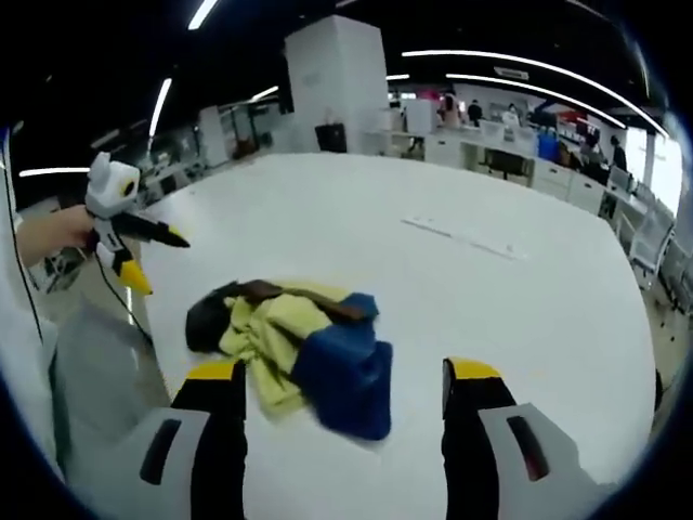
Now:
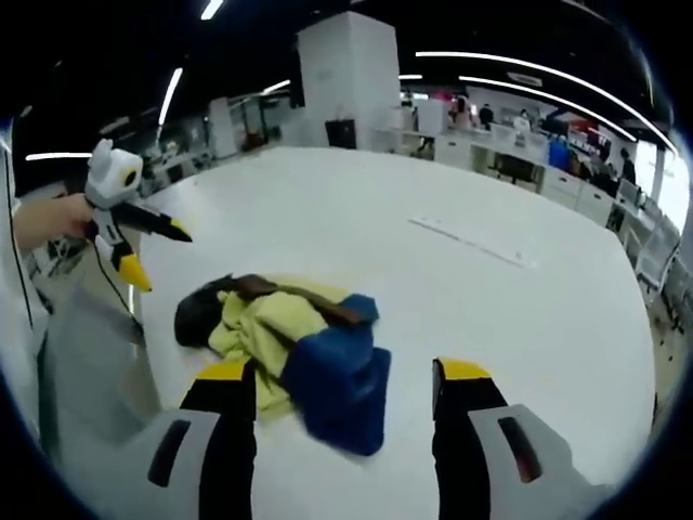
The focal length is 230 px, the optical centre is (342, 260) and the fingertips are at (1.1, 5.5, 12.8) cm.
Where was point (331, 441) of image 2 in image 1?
[342, 429]
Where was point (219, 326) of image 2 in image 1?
[228, 330]
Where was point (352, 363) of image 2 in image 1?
[357, 356]
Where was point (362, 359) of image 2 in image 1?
[365, 352]
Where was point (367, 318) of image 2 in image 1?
[368, 315]
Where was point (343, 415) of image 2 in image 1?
[352, 404]
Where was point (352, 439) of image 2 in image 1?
[361, 426]
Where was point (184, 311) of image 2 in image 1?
[194, 318]
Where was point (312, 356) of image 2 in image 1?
[320, 352]
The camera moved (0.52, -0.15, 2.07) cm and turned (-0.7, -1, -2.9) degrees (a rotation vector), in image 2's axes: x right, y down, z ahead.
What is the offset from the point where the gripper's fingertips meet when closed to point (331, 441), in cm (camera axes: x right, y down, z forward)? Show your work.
Same point in image 1: (342, 429)
Lens distortion: too large to triangulate
Depth by eye ≈ 16.6 cm
Right of the camera ≈ -1.0 cm
Down from the camera ≈ 16.9 cm
From the fingertips = (right, down, depth) - fingertips = (-1.0, 16.9, 16.6) - (1.1, 5.5, 12.8) = (-2.1, 11.4, 3.8) cm
Would the fingertips close on that exact spot? no
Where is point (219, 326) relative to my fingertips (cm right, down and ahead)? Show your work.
Same point in image 1: (228, 330)
Lens distortion: too large to triangulate
Depth by eye ≈ 27.3 cm
Right of the camera ≈ -16.8 cm
Down from the camera ≈ 9.0 cm
From the fingertips = (right, down, depth) - fingertips = (-16.8, 9.0, 27.3) - (1.1, 5.5, 12.8) = (-17.9, 3.5, 14.5) cm
Would the fingertips close on that exact spot? no
